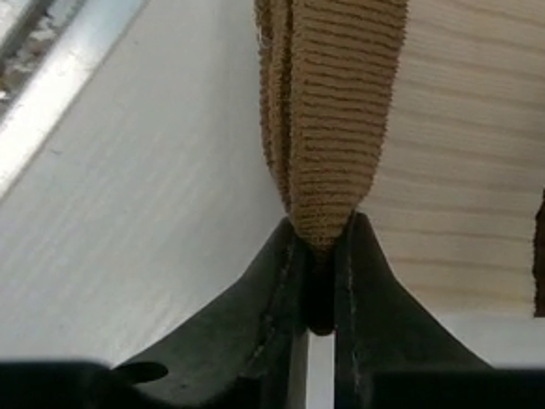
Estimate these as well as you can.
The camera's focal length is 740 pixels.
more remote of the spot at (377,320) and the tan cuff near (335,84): the tan cuff near (335,84)
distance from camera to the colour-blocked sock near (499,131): 164 mm
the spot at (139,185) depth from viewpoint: 177 mm
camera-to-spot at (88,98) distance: 172 mm
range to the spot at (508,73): 160 mm
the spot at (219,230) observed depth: 180 mm
